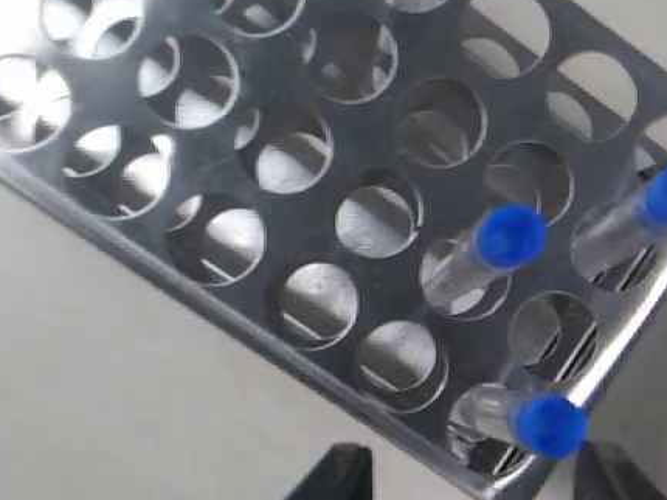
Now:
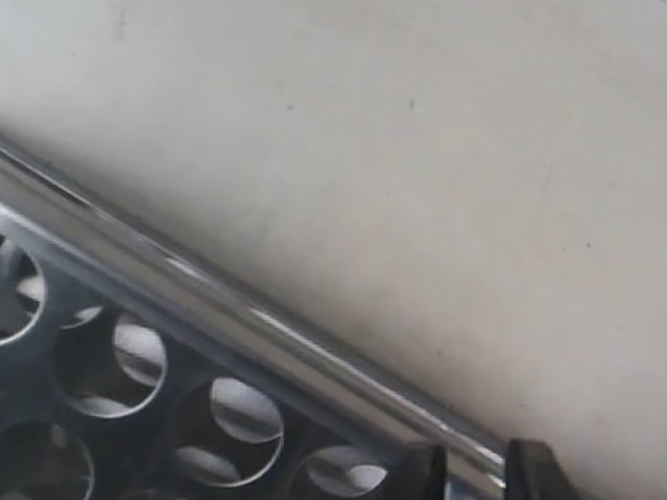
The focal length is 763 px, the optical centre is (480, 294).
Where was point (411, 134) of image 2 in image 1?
out of view
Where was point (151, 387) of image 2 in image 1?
out of view
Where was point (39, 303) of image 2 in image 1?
out of view
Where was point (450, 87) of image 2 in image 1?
out of view
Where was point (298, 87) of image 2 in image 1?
out of view
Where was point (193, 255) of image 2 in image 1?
out of view
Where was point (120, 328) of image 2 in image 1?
out of view
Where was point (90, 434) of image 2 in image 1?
out of view
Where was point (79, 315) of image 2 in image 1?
out of view
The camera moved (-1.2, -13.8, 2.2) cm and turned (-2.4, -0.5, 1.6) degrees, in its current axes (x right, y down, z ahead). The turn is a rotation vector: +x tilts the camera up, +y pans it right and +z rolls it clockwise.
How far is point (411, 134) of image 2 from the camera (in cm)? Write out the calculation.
Match in image 1: out of view, so can't triangulate
Depth: about 23.6 cm
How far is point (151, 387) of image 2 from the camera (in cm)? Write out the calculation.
Match in image 1: out of view, so can't triangulate
Depth: about 14.9 cm
